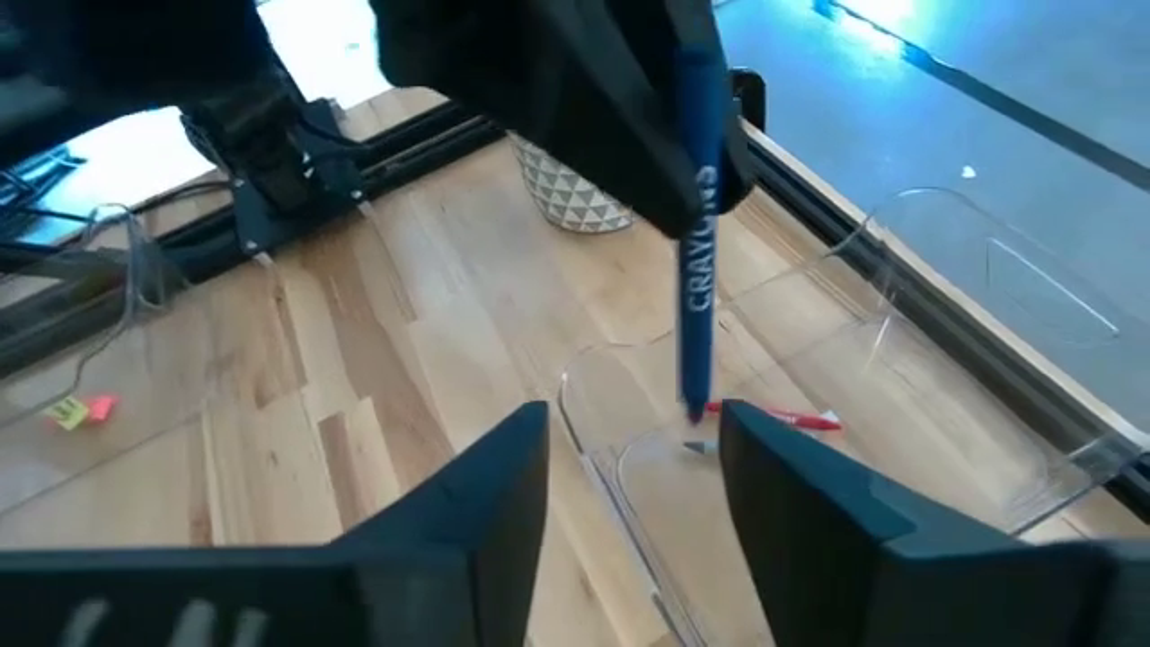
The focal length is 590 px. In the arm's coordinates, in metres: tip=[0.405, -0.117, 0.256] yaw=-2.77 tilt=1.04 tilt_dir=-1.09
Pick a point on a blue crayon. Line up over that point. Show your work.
Blue crayon: at (696, 270)
Spot straight below the gripper: below the image
Offset right in the image ≈ 0.014 m
Offset up in the image ≈ 0.042 m
Image right, in the arm's axes = (cos(yaw), sin(yaw)) = (cos(-2.77), sin(-2.77)) = (-0.932, -0.363)
Image up, in the arm's axes = (-sin(yaw), cos(yaw)) = (0.363, -0.932)
Move = offset right × image right + offset up × image up = 0.014 × (-0.932, -0.363) + 0.042 × (0.363, -0.932) = (0.002, -0.044) m
Target = tip + move = (0.405, -0.117) + (0.002, -0.044) = (0.407, -0.161) m
Length of the move = √(0.002² + (-0.044)²) = 0.044 m
Lined up before moving (within 0.02 m)? 0.044 ≥ 0.02, so no
